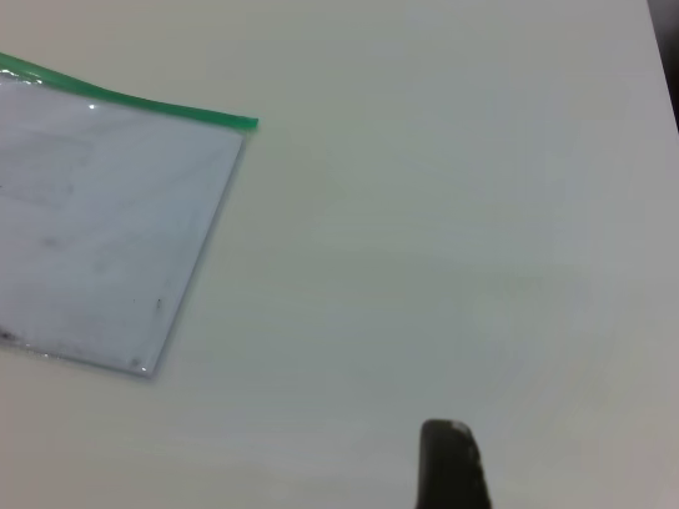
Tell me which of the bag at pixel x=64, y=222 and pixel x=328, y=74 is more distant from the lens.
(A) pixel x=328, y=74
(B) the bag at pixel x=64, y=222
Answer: A
